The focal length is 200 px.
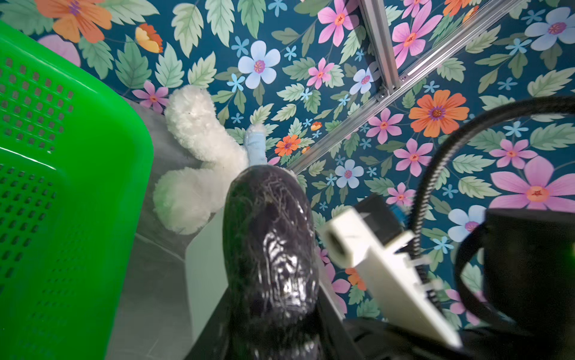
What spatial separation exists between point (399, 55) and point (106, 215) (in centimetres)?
62.9

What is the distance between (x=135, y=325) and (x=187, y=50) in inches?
14.37

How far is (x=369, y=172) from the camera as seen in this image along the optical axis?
59.7 centimetres

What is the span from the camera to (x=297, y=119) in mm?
551

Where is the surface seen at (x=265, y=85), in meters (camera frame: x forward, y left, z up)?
(0.439, 0.026, 0.196)

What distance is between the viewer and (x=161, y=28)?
0.303 metres

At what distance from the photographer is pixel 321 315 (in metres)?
0.073

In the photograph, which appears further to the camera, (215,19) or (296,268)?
(215,19)

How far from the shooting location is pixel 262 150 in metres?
0.381

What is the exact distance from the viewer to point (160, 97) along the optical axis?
378 millimetres

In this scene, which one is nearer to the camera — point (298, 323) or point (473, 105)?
point (298, 323)

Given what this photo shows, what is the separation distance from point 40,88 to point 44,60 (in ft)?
0.079

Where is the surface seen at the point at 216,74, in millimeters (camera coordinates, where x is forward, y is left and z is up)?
(385, 116, 191)

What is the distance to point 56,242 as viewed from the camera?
0.175 m

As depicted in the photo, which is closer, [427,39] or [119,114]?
[119,114]

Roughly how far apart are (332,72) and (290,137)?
19.6cm

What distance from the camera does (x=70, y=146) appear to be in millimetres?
201
